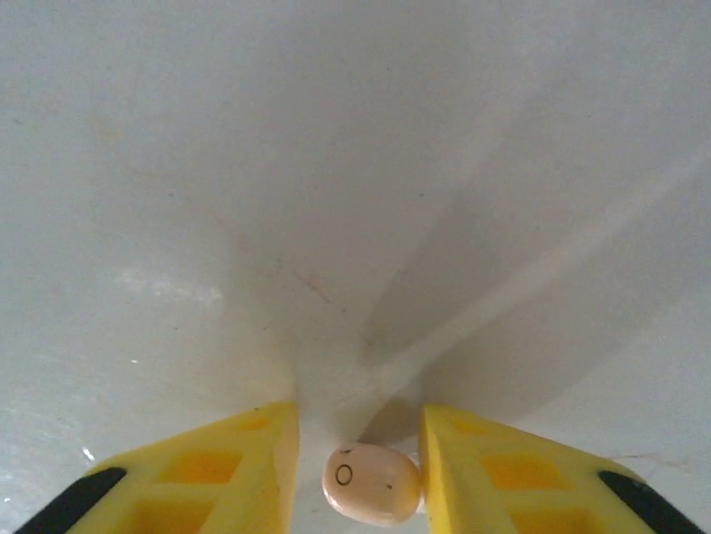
### Is it the spot at <371, 355> or the spot at <203, 52> that's closer to the camera?
The spot at <203, 52>

### Is it the pale pink earbud at <372, 484> or the spot at <63, 473> that's closer to the camera?
The pale pink earbud at <372, 484>

### Is it the spot at <498, 381> or the spot at <237, 70> that's closer to the camera?
The spot at <237, 70>

